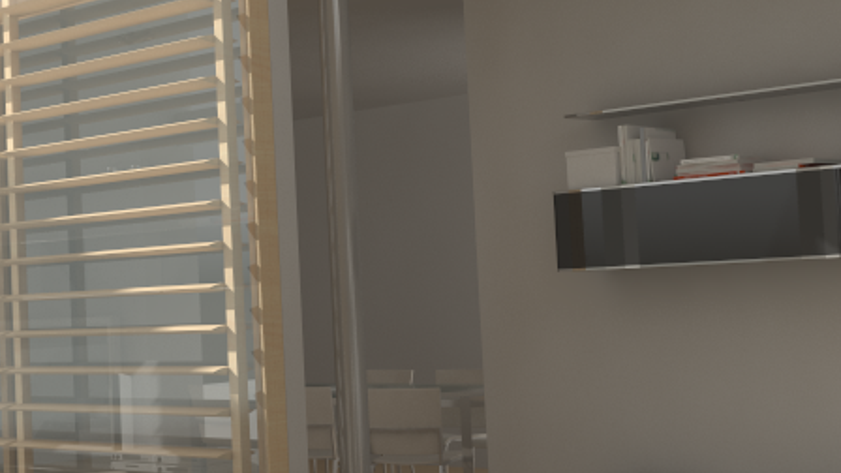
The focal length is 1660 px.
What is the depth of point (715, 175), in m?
6.042
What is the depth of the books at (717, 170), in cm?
606.0
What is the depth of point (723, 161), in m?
6.053
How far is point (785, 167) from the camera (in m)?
5.848
